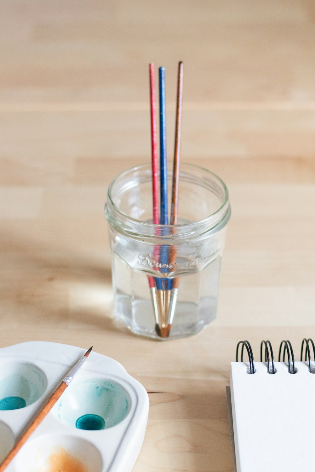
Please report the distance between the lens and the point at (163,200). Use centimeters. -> 50.5 centimeters.
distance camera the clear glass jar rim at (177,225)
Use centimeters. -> 48.7 centimeters.
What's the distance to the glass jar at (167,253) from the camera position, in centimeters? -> 50.1 centimeters.
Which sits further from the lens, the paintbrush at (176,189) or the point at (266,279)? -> The point at (266,279).
